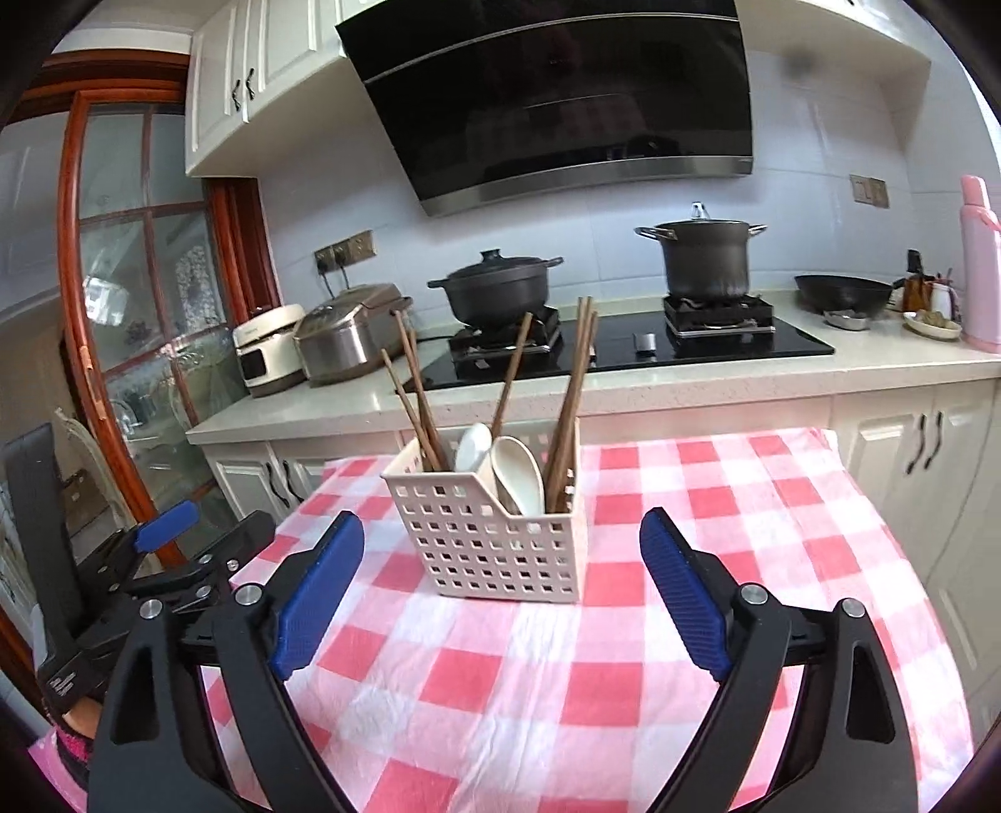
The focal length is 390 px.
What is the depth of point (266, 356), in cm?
96.1
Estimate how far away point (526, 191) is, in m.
0.889
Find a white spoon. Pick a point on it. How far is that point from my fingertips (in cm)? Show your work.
Where the fingertips would meet: pixel (506, 519), depth ≈ 12.9 cm
White spoon: pixel (516, 467), depth ≈ 31.5 cm
Ahead = object depth - fingertip depth = 31.5 - 12.9 = 18.6 cm
Right of the fingertips ≈ 1.0 cm
Down from the fingertips ≈ 0.8 cm
Total distance = √(ahead² + right² + down²) = √(18.6² + 1.0² + 0.8²) = 18.6 cm
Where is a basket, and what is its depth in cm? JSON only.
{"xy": [477, 551], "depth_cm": 30.9}
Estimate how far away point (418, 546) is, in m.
0.324
